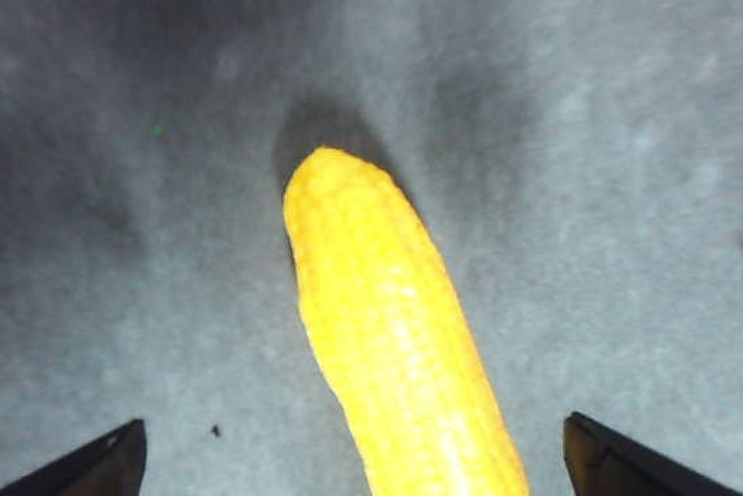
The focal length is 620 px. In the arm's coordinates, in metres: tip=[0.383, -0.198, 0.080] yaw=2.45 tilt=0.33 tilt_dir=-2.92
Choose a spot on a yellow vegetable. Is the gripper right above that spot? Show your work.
Yellow vegetable: at (391, 338)
Going straight down, the gripper lands at: (323, 387)
Gap right in the image ≈ 0.015 m
Gap up in the image ≈ 0.016 m
Image right, in the arm's axes = (cos(yaw), sin(yaw)) = (cos(2.45), sin(2.45)) = (-0.770, 0.638)
Image up, in the arm's axes = (-sin(yaw), cos(yaw)) = (-0.638, -0.770)
Move = gap right × image right + gap up × image up = 0.015 × (-0.770, 0.638) + 0.016 × (-0.638, -0.770) = (-0.022, -0.003) m
Goal = tip + move = (0.383, -0.198) + (-0.022, -0.003) = (0.361, -0.201) m
Length of the move = √((-0.022)² + (-0.003)²) = 0.022 m
Lined up (within 0.02 m)? 0.022 ≥ 0.02, so no
